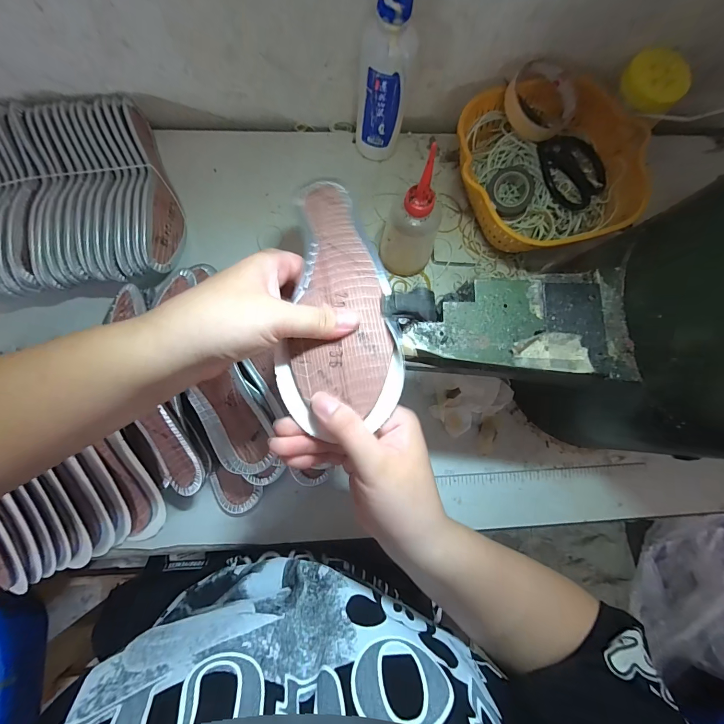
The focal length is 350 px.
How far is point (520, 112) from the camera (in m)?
0.408
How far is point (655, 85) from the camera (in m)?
0.401
